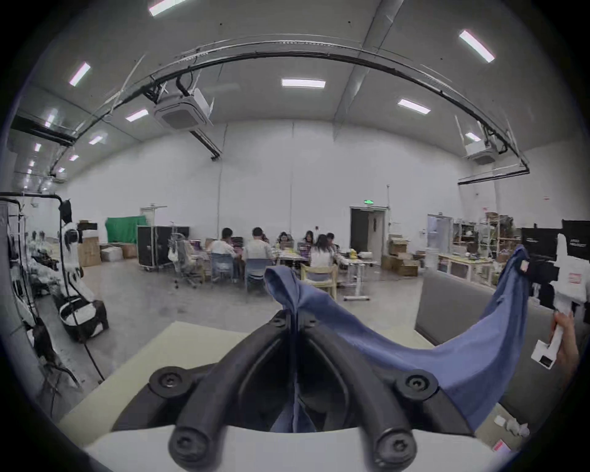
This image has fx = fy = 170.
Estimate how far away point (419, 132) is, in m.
5.402
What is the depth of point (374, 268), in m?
5.927
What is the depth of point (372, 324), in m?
2.094
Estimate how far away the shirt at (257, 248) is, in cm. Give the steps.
Real span ≈ 48.6 cm
Opposite edges: (243, 250), (271, 248)
Span in the image = √((271 − 243)² + (250 − 248)²) = 28 px
Depth = focal length × real span ÷ span in the image = 170 × 48.6 ÷ 28 = 295.1 cm
